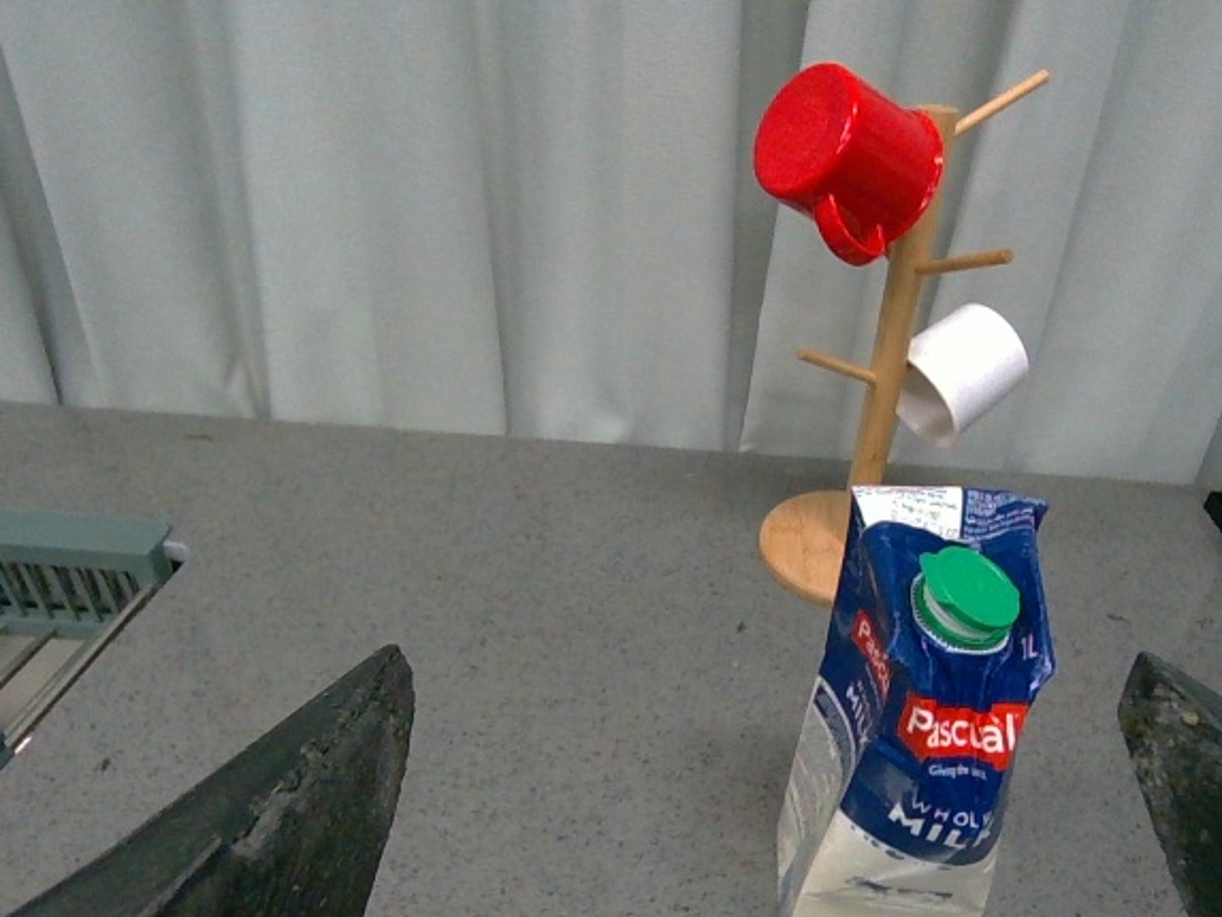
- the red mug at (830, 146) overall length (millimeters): 93
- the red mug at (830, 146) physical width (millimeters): 66
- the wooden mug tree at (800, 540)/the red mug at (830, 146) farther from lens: wooden mug tree
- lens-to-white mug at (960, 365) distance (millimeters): 512
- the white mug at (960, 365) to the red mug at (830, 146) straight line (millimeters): 175
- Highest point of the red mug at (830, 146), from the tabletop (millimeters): 300
